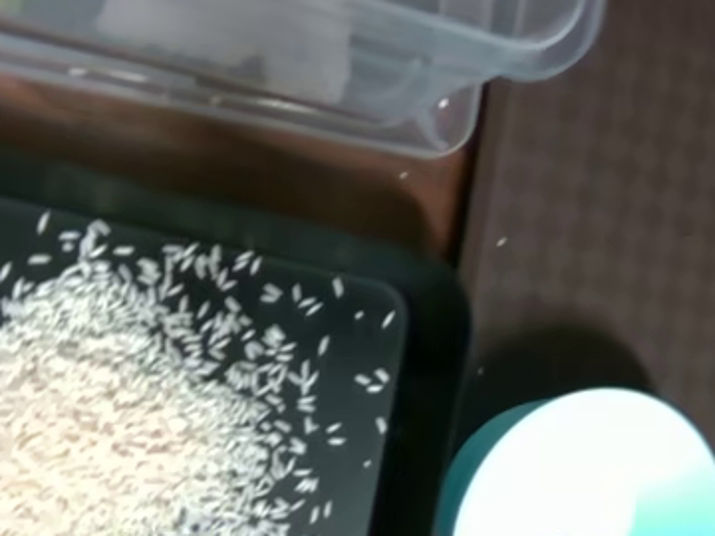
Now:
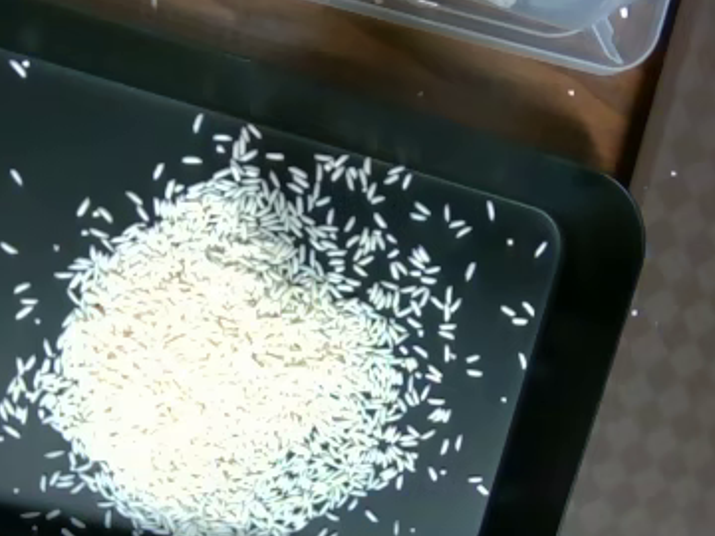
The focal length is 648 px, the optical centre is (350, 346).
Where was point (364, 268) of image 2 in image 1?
[220, 351]
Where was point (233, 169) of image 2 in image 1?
[82, 265]
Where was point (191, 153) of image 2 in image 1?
[38, 252]
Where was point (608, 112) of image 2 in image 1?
[439, 191]
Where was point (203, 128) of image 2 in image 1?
[48, 227]
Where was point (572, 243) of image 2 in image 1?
[416, 311]
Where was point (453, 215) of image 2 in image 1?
[303, 294]
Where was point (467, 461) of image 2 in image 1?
[338, 526]
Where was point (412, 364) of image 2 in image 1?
[274, 439]
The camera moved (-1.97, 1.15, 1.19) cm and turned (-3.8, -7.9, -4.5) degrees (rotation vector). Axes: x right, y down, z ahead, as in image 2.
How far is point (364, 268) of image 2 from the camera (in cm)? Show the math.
In image 1: (220, 351)
Lens distortion: small
Corrected for the turn = (220, 351) rotated by (3.8, 7.9, 4.5) degrees = (312, 302)
Parallax in x = 312 − 364 = -52 px
Pixels from centre = 312 − 350 = -38 px
Depth = (focal length × move right − pixels from centre × move ahead) / parallax = (648 × (-1.97) − (-38) × 1.19) / (-52) = (-1276.56 − (-45.22)) / (-52) = -1231.34 / (-52) = 23.7 cm
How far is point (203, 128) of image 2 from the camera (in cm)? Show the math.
In image 1: (48, 227)
Lens distortion: small
Corrected for the turn = (48, 227) rotated by (3.8, 7.9, 4.5) degrees = (158, 170)
Parallax in x = 158 − 203 = -45 px
Pixels from centre = 158 − 350 = -192 px
Depth = (focal length × move right − pixels from centre × move ahead) / parallax = (648 × (-1.97) − (-192) × 1.19) / (-45) = (-1276.56 − (-228.48)) / (-45) = -1048.08 / (-45) = 23.3 cm
